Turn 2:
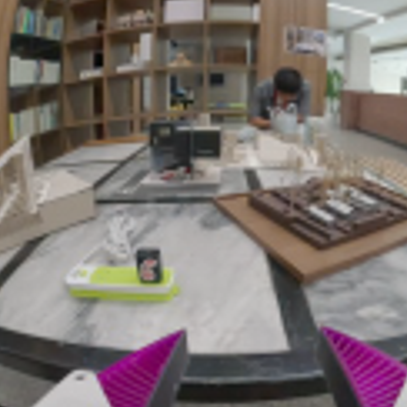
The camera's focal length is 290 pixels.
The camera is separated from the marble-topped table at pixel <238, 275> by 514 mm.
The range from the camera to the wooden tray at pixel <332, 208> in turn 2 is 669 mm.
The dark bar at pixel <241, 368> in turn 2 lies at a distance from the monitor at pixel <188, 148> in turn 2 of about 775 mm.
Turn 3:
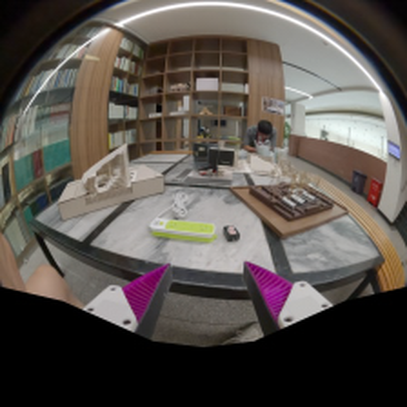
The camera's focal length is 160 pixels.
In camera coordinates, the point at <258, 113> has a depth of 2486 mm.
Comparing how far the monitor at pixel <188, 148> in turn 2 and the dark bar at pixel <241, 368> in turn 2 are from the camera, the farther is the monitor.
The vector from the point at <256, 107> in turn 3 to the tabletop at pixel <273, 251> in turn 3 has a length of 2889 mm.
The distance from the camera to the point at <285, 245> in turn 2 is 597 mm.
